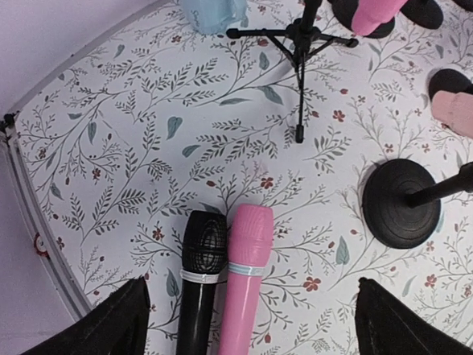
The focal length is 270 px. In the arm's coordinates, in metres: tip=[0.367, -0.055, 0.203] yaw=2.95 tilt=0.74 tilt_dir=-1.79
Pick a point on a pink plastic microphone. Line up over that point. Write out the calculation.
Pink plastic microphone: at (251, 236)
Where the gripper would land: (247, 262)
Error right in the image ≈ 0.004 m
Error up in the image ≈ 0.025 m
Image right, in the arm's axes = (cos(yaw), sin(yaw)) = (cos(2.95), sin(2.95)) = (-0.982, 0.190)
Image up, in the arm's axes = (-sin(yaw), cos(yaw)) = (-0.190, -0.982)
Move = error right · image right + error up · image up = 0.004 · (-0.982, 0.190) + 0.025 · (-0.190, -0.982) = (-0.009, -0.024) m
Goal = tip + move = (0.367, -0.055) + (-0.009, -0.024) = (0.358, -0.079) m
Distance to move = √((-0.009)² + (-0.024)²) = 0.026 m
Lined up before moving (within 0.02 m)? 0.026 ≥ 0.02, so no
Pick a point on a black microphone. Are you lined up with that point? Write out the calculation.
Black microphone: at (205, 240)
Where the gripper would land: (247, 262)
Error right in the image ≈ -0.039 m
Error up in the image ≈ 0.021 m
Image right, in the arm's axes = (cos(yaw), sin(yaw)) = (cos(2.95), sin(2.95)) = (-0.982, 0.190)
Image up, in the arm's axes = (-sin(yaw), cos(yaw)) = (-0.190, -0.982)
Move = error right · image right + error up · image up = -0.039 · (-0.982, 0.190) + 0.021 · (-0.190, -0.982) = (0.034, -0.028) m
Goal = tip + move = (0.367, -0.055) + (0.034, -0.028) = (0.401, -0.083) m
Distance to move = √(0.034² + (-0.028)²) = 0.044 m
Lined up (within 0.02 m)? 0.044 ≥ 0.02, so no
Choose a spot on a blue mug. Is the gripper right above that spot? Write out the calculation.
Blue mug: at (214, 4)
Where the gripper would land: (247, 262)
Error right in the image ≈ -0.041 m
Error up in the image ≈ 0.291 m
Image right, in the arm's axes = (cos(yaw), sin(yaw)) = (cos(2.95), sin(2.95)) = (-0.982, 0.190)
Image up, in the arm's axes = (-sin(yaw), cos(yaw)) = (-0.190, -0.982)
Move = error right · image right + error up · image up = -0.041 · (-0.982, 0.190) + 0.291 · (-0.190, -0.982) = (-0.015, -0.294) m
Goal = tip + move = (0.367, -0.055) + (-0.015, -0.294) = (0.352, -0.349) m
Distance to move = √((-0.015)² + (-0.294)²) = 0.294 m
Lined up (within 0.02 m)? 0.294 ≥ 0.02, so no
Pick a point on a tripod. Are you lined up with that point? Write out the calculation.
Tripod: at (302, 30)
Where the gripper would land: (247, 262)
Error right in the image ≈ 0.061 m
Error up in the image ≈ 0.240 m
Image right, in the arm's axes = (cos(yaw), sin(yaw)) = (cos(2.95), sin(2.95)) = (-0.982, 0.190)
Image up, in the arm's axes = (-sin(yaw), cos(yaw)) = (-0.190, -0.982)
Move = error right · image right + error up · image up = 0.061 · (-0.982, 0.190) + 0.240 · (-0.190, -0.982) = (-0.106, -0.224) m
Goal = tip + move = (0.367, -0.055) + (-0.106, -0.224) = (0.261, -0.279) m
Distance to move = √((-0.106)² + (-0.224)²) = 0.248 m
Lined up (within 0.02 m)? 0.248 ≥ 0.02, so no
